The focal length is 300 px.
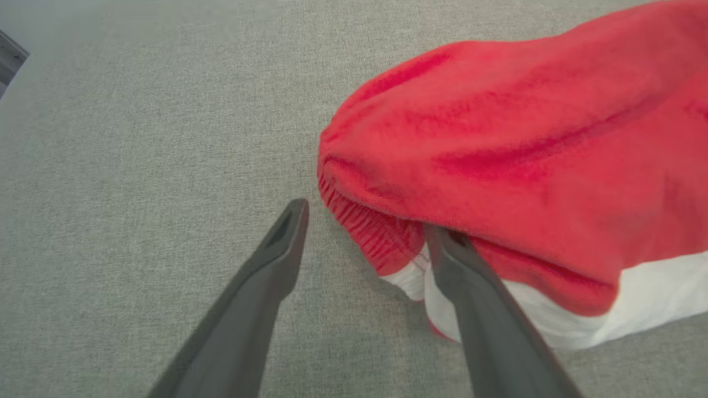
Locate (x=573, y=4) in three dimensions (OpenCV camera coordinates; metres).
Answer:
(0.172, -0.152, 0.221)

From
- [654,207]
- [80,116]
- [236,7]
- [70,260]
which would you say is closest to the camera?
[654,207]

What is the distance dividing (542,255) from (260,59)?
0.213 m

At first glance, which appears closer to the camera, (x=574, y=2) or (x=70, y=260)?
(x=70, y=260)

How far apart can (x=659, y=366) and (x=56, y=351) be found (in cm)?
30.0

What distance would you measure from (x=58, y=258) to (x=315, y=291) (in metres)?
0.156

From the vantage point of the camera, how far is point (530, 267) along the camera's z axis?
0.091 metres

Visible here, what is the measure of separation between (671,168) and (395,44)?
17.0cm

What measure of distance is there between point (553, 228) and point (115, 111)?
270mm

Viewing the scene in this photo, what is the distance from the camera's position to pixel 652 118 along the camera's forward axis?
0.123 m

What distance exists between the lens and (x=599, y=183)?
4.20 inches

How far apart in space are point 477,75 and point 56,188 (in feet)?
0.844

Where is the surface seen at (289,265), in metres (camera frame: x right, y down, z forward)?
(-0.018, 0.019, 0.084)

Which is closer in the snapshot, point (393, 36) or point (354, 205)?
point (354, 205)

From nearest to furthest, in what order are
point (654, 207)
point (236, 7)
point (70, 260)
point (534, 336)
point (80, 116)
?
point (534, 336) < point (654, 207) < point (70, 260) < point (80, 116) < point (236, 7)

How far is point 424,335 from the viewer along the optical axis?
141 millimetres

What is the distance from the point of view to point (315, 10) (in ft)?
0.767

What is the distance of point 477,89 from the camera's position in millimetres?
102

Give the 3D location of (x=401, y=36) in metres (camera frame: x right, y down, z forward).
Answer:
(0.035, -0.119, 0.213)

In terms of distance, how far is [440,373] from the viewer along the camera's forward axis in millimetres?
136

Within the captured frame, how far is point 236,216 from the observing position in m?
0.167

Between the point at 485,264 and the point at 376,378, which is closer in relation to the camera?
the point at 485,264

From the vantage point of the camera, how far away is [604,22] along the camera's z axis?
0.121m
